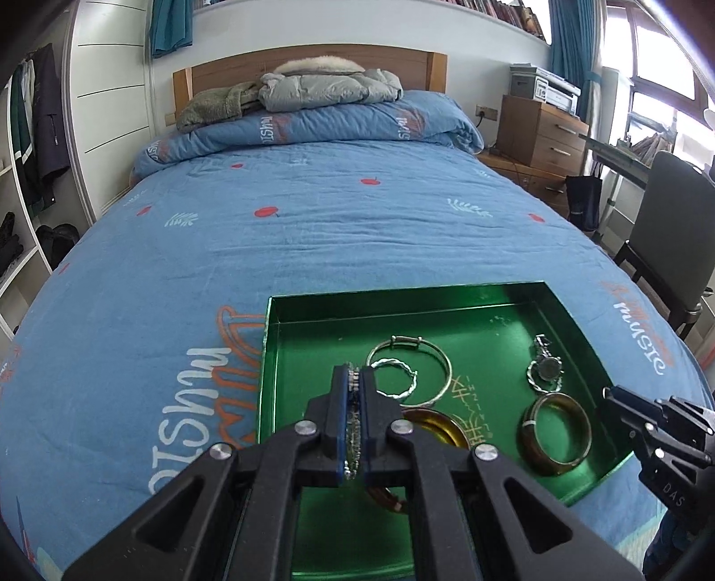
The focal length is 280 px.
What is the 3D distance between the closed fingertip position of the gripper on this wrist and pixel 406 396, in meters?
0.09

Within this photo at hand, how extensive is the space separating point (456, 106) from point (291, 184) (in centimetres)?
116.4

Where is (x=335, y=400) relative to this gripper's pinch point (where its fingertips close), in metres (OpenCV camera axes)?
(-0.006, -0.002, -0.043)

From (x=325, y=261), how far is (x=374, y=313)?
0.367ft

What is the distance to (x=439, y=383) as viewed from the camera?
21.0cm

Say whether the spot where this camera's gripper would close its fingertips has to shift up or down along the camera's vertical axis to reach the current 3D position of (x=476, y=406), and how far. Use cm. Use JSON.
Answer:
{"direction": "down", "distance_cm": 5.0}

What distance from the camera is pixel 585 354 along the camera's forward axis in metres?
0.20

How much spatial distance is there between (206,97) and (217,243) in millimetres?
978

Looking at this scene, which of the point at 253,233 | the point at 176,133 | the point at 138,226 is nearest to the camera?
the point at 253,233

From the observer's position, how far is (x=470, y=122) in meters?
1.00

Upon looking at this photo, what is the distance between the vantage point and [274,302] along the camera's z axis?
23.7cm

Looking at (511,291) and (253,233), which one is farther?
(253,233)

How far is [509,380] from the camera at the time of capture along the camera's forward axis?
211 mm

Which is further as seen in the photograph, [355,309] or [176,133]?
[176,133]

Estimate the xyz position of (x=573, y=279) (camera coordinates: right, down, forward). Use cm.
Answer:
(34.7, -3.4, 33.0)

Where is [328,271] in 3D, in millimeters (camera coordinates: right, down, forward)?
(-29, -35, 319)

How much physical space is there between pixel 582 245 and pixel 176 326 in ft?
2.37

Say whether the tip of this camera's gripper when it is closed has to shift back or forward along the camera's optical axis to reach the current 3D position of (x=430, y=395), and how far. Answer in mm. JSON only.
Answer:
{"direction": "forward", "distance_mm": 71}

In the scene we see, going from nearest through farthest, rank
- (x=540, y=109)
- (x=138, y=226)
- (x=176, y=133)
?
1. (x=138, y=226)
2. (x=176, y=133)
3. (x=540, y=109)

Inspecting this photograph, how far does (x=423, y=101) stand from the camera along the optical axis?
0.98 meters

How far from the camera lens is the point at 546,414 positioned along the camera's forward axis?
17.9cm

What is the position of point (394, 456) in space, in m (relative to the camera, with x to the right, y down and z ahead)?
(0.011, 0.043, 0.066)

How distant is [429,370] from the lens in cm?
22.0

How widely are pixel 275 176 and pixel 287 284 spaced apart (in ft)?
1.43

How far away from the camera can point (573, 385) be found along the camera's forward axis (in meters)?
0.20

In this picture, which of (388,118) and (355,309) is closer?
(355,309)

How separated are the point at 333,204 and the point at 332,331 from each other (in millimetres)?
299
